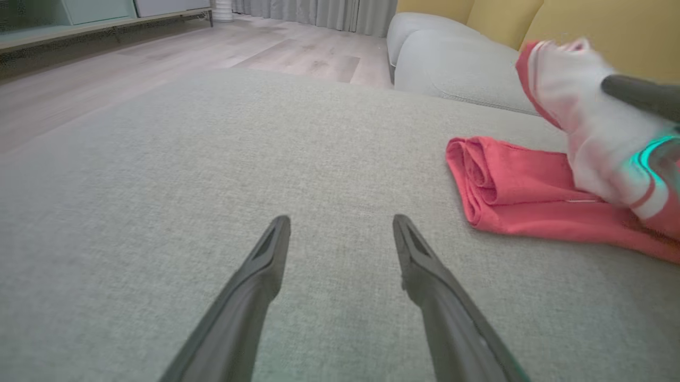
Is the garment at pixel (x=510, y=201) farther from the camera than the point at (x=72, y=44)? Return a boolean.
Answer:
False
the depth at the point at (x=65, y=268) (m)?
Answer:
0.129 meters.
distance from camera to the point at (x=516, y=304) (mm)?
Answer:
143 millimeters.
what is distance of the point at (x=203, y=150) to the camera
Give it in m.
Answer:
0.212 meters.
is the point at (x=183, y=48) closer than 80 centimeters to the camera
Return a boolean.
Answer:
False
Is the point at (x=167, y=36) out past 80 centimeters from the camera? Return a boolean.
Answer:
True
